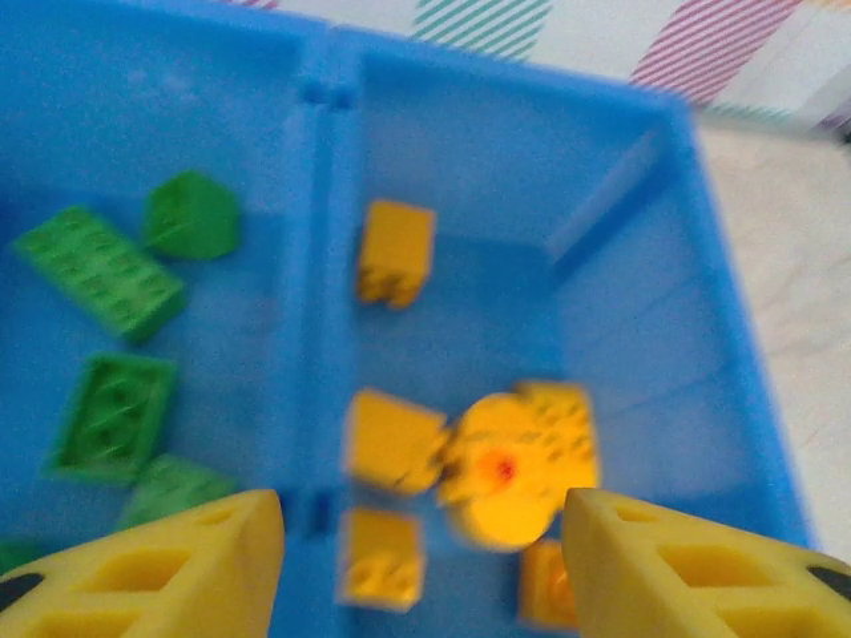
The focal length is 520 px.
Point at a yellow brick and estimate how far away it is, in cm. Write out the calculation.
Position in the image: (386, 561)
Edge pixels: (381, 607), (388, 512)
Apparent size = √((388 − 381)² + (607 − 512)²) = 95 px
Actual size ≈ 3.6 cm
Distance from the camera = focal length × actual size ÷ apparent size = 520 × 3.6 ÷ 95 = 19.7 cm
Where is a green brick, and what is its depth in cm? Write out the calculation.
Position in the image: (75, 249)
Edge pixels: (42, 223), (165, 321)
Apparent size = √((165 − 42)² + (321 − 223)²) = 157 px
Actual size ≈ 6.8 cm
Distance from the camera = focal length × actual size ÷ apparent size = 520 × 6.8 ÷ 157 = 22.5 cm
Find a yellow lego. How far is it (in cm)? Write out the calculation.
Position in the image: (394, 266)
Edge pixels: (388, 304), (404, 204)
Apparent size = √((404 − 388)² + (304 − 204)²) = 101 px
Actual size ≈ 5.1 cm
Distance from the camera = focal length × actual size ÷ apparent size = 520 × 5.1 ÷ 101 = 26.3 cm
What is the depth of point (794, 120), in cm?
45.9
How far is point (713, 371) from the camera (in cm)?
18.2
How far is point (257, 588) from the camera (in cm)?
8.0
